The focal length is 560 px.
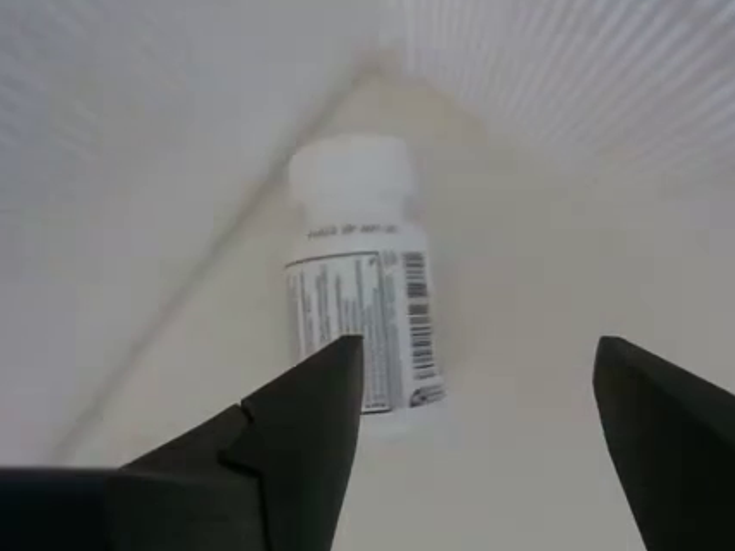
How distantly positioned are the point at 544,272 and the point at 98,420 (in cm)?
19.0

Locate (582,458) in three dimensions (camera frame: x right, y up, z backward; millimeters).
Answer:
(86, -74, -217)

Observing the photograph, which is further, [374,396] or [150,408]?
[150,408]

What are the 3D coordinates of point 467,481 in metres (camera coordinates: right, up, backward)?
(0.040, -0.082, -0.221)

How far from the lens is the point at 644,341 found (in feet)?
0.70

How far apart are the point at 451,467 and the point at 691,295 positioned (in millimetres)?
118

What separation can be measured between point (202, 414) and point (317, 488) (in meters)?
0.16

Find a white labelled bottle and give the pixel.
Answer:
(362,274)

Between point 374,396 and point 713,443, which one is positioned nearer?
point 713,443

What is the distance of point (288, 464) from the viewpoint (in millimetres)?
69

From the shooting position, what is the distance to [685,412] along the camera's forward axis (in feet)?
0.23

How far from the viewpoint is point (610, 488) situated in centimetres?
21.7

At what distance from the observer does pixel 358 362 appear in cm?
10.3

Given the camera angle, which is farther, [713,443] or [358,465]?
[358,465]

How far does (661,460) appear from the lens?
0.08m

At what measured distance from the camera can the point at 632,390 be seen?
84mm

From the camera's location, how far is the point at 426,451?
0.22 meters

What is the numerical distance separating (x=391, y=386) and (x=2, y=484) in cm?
14.8
